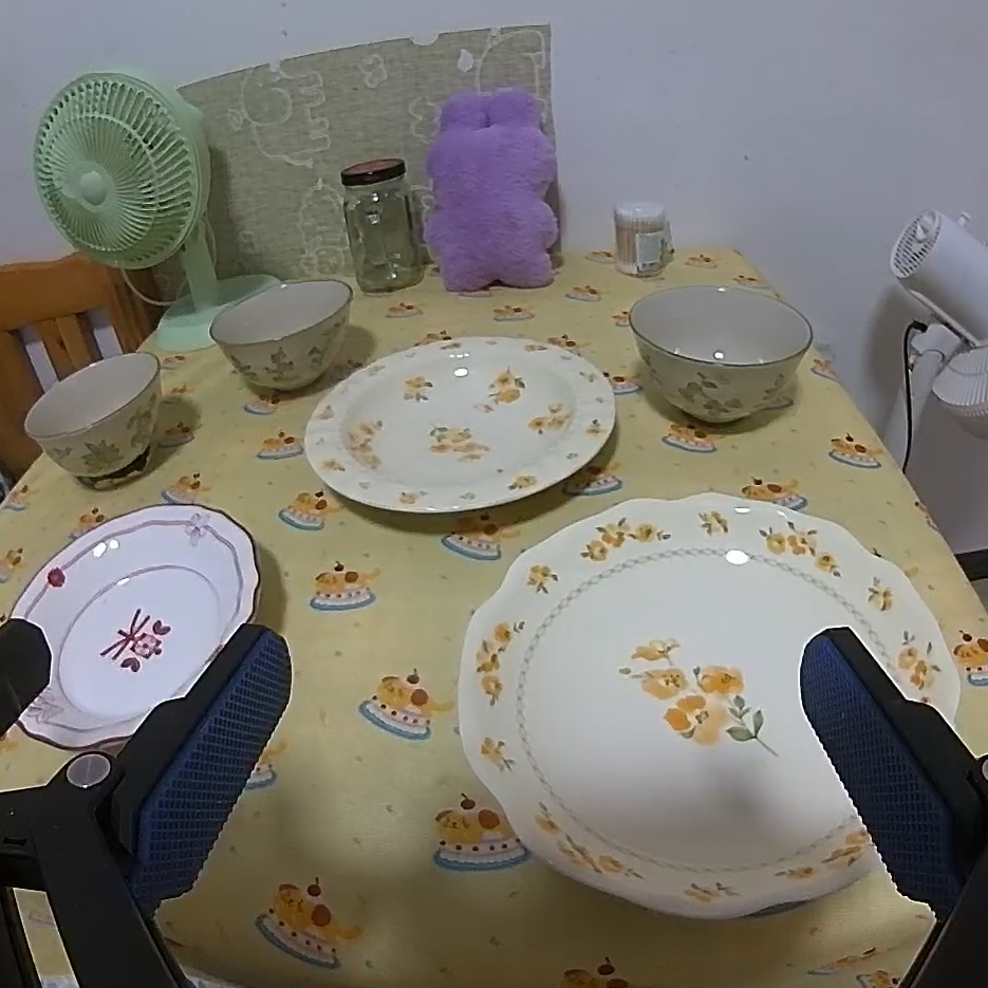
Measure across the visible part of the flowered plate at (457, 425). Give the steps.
Actual size ≈ 19.9 cm
Edges: (308, 456), (611, 395)
Size in pixels = √((611 - 308)² + (456 - 395)²) = 309 px
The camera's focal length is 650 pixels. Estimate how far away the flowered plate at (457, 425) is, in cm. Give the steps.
Depth = focal length · actual size / size in pixels = 650 · 19.9 / 309 = 41.9 cm
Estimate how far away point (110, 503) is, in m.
0.416
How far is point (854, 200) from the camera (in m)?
0.716
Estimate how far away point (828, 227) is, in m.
0.739
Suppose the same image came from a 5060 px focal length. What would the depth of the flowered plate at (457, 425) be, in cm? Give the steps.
Depth = focal length · actual size / size in pixels = 5060 · 19.9 / 309 = 325.9 cm
